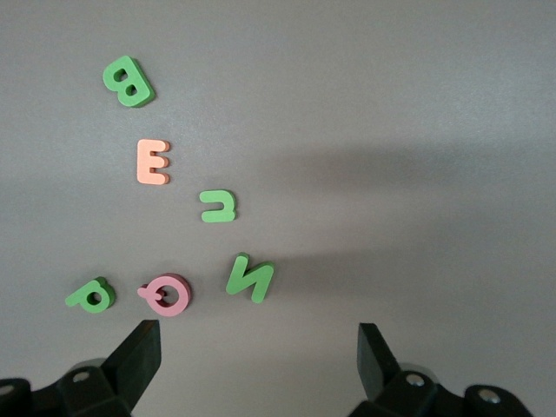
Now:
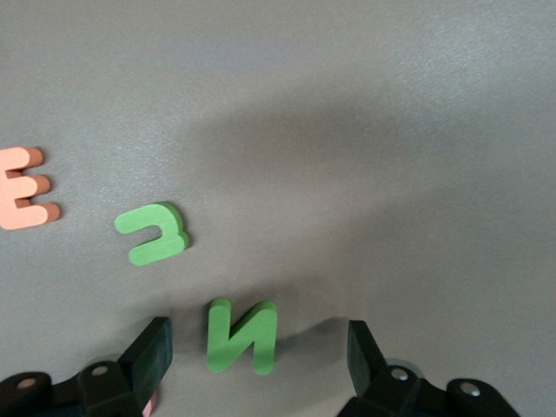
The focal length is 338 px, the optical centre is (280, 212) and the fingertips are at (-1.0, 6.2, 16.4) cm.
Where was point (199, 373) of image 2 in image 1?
[218, 293]
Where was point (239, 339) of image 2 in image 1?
[248, 278]
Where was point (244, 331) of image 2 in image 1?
[252, 275]
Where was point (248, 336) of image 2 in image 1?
[254, 278]
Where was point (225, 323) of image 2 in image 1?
[243, 267]
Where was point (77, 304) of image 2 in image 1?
[160, 234]
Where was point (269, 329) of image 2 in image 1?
[267, 278]
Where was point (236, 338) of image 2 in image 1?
[247, 277]
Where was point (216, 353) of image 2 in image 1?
[233, 282]
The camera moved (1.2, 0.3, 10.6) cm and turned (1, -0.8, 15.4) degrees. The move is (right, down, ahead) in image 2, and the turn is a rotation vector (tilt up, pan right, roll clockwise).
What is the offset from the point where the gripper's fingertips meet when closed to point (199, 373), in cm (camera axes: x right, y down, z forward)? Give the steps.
Same point in image 1: (218, 293)
Lens distortion: small
With the camera's turn undone = (218, 293) rotated by (-1, 0.8, -15.4) degrees = (247, 312)
Parallax in y = 312 - 373 = -61 px
Pixels from centre = 312 - 212 = 100 px
Depth = (focal length · move down - pixels from centre · move ahead) / parallax = (338 · 0.3 - 100 · 10.6) / (-61) = (101.4 - 1060) / (-61) = -958.6 / (-61) = 15.7 cm
Right of the camera = (x - centre x) · depth / focal length = (199 - 280) · 15.7 / 338 = -3.8 cm
Down from the camera = (y - centre y) · depth / focal length = (373 - 212) · 15.7 / 338 = 7.5 cm
Offset = (right, down, depth) - fingertips = (-3.8, 7.5, 15.7) - (-1.0, 6.2, 16.4) = (-2.8, 1.3, -0.7) cm
Would closing now pinch that exact spot? maybe
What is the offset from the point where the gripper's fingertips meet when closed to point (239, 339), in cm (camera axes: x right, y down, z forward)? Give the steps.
Same point in image 1: (248, 278)
Lens distortion: small
With the camera's turn undone = (248, 278) rotated by (-1, 0.8, -15.4) degrees = (272, 290)
Parallax in y = 290 - 339 = -49 px
Pixels from centre = 290 - 212 = 78 px
Depth = (focal length · move down - pixels from centre · move ahead) / parallax = (338 · 0.3 - 78 · 10.6) / (-49) = (101.4 - 826.8) / (-49) = -725.4 / (-49) = 14.8 cm
Right of the camera = (x - centre x) · depth / focal length = (239 - 280) · 14.8 / 338 = -1.8 cm
Down from the camera = (y - centre y) · depth / focal length = (339 - 212) · 14.8 / 338 = 5.6 cm
Offset = (right, down, depth) - fingertips = (-1.8, 5.6, 14.8) - (-1.0, 6.2, 16.4) = (-0.8, -0.6, -1.6) cm
Would closing now pinch that exact spot? yes
